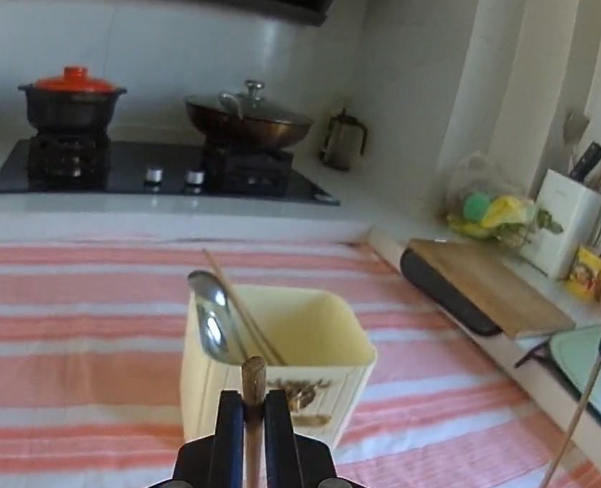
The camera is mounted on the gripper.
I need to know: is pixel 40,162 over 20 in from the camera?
yep
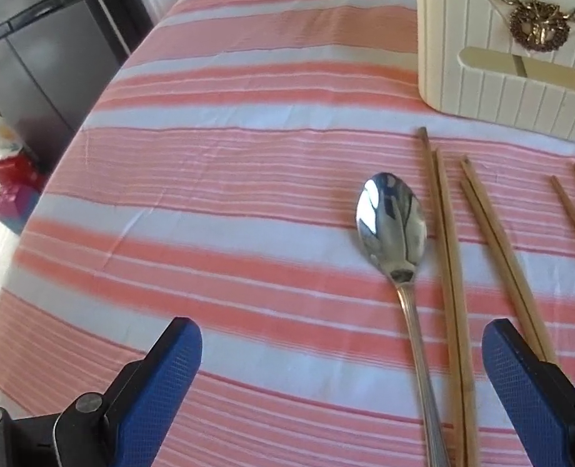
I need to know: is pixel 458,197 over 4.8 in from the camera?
yep
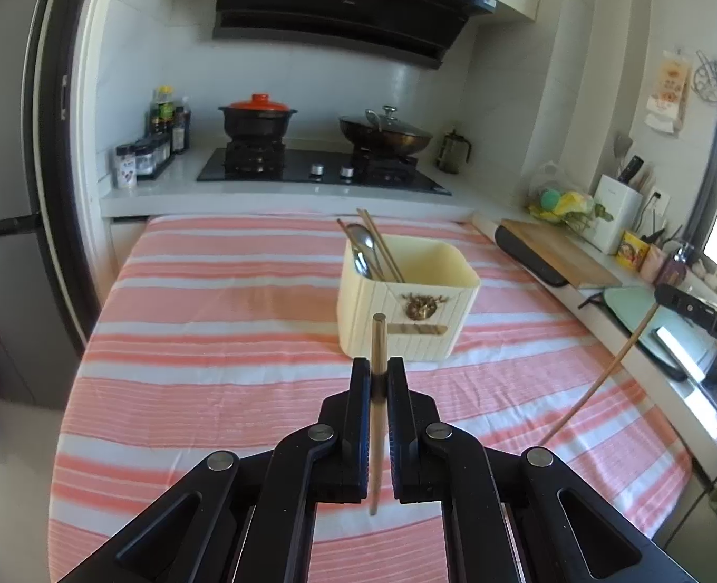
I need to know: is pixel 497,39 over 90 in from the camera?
nope
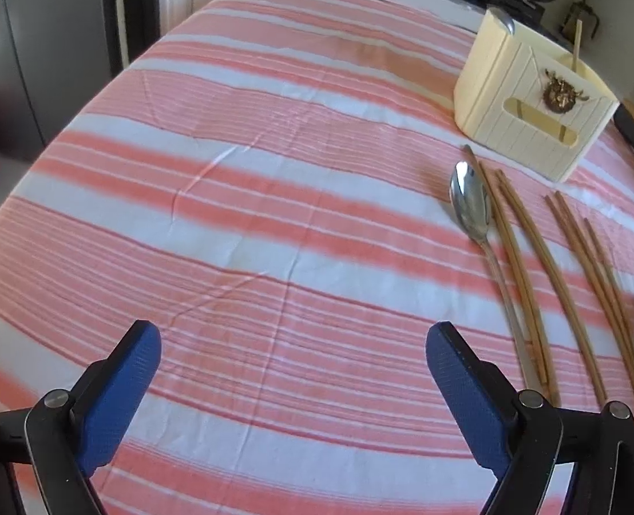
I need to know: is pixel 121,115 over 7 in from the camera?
yep
